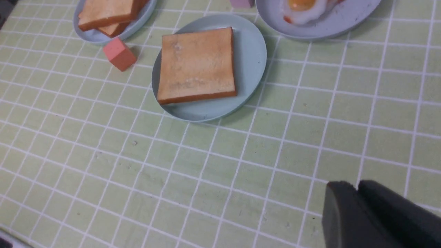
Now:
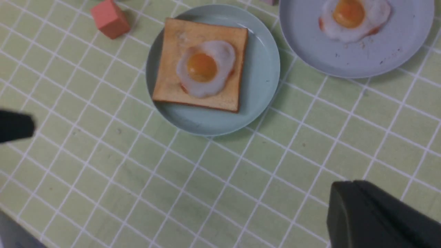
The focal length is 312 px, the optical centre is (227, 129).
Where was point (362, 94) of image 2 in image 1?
[347, 47]
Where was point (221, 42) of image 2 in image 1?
[210, 41]
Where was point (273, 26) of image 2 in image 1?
[255, 20]
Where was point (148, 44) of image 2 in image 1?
[151, 66]
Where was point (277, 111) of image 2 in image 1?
[274, 84]
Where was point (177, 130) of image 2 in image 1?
[187, 126]
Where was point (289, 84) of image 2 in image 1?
[278, 59]
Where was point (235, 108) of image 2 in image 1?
[232, 89]
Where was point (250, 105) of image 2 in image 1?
[247, 86]
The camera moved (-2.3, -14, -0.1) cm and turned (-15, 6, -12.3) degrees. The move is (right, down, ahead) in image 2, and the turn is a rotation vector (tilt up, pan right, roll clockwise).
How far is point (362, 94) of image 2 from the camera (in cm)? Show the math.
Same point in image 1: (347, 47)
Lens distortion: small
With the camera's turn undone = (347, 47) rotated by (15, -6, 12.3) degrees = (345, -16)
Shift in y = -16 − 94 = -110 px
Pixels from centre = -16 − 129 = -145 px
Depth = (focal length × move down − pixels from centre × move ahead) ÷ shift = (312 × (-14) − (-145) × (-0.1)) ÷ (-110) = (-4368 − 14.5) ÷ (-110) = -4382.5 ÷ (-110) = 39.8 cm
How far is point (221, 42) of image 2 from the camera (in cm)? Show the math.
Same point in image 1: (210, 41)
Lens distortion: small
With the camera's turn undone = (210, 41) rotated by (15, -6, 12.3) degrees = (204, -63)
Shift in y = -63 − 42 = -105 px
Pixels from centre = -63 − 129 = -192 px
Depth = (focal length × move down − pixels from centre × move ahead) ÷ shift = (312 × (-14) − (-192) × (-0.1)) ÷ (-105) = (-4368 − 19.2) ÷ (-105) = -4387.2 ÷ (-105) = 41.8 cm
